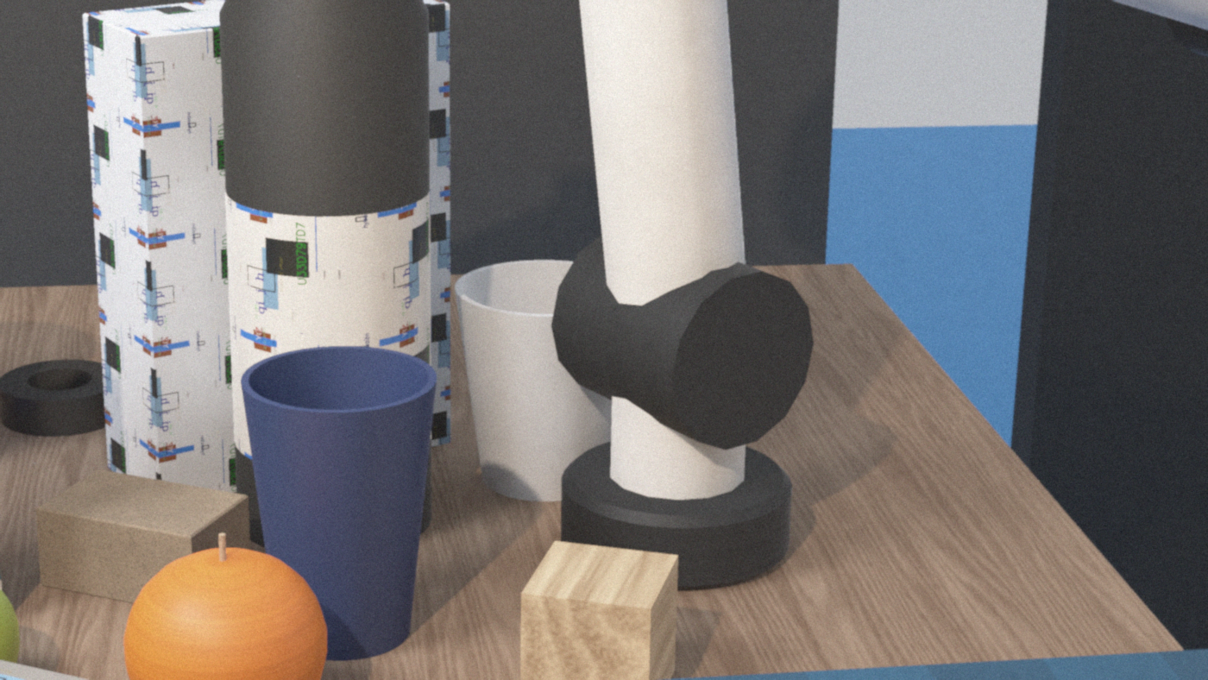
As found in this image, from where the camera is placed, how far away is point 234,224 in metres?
0.982

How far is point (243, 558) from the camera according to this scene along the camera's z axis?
846 millimetres

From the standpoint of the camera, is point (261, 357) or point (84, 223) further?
point (84, 223)

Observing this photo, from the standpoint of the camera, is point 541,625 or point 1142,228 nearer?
point 541,625

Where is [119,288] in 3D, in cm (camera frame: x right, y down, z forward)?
(-22.0, -2.3, 105.0)

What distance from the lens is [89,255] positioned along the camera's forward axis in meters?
1.474

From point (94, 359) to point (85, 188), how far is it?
24.4 cm

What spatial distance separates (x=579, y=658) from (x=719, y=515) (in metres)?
0.131

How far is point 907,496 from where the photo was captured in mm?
1087

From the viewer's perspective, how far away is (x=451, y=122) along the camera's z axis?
1481 mm

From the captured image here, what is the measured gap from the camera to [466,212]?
150.3 centimetres

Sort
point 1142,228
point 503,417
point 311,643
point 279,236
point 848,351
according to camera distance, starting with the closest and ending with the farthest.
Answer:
point 311,643
point 279,236
point 503,417
point 848,351
point 1142,228

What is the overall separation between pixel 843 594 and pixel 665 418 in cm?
10.9

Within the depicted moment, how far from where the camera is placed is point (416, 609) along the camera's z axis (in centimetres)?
96.3

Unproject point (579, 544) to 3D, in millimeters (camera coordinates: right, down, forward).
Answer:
(-10, 81, 907)

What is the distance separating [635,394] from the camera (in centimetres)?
97.1

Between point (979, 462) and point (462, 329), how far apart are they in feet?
0.870

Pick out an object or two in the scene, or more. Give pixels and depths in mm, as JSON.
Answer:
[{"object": "cup", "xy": [524, 380], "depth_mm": 1046}, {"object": "block", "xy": [600, 615], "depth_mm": 859}]
